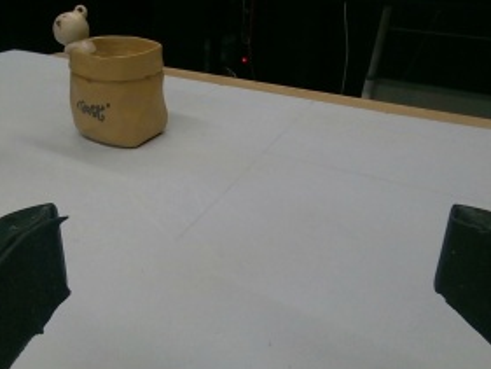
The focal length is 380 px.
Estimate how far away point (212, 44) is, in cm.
189.9
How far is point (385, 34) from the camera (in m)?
1.45
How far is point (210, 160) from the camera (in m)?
0.31
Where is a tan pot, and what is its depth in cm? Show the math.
Position in the image: (116, 77)
Edge pixels: (70, 91), (161, 91)
Size in the image = 161 - 70 = 91 px
Actual size ≈ 7.6 cm
Distance = focal length × actual size / size in the image = 380 × 7.6 / 91 = 31.7 cm
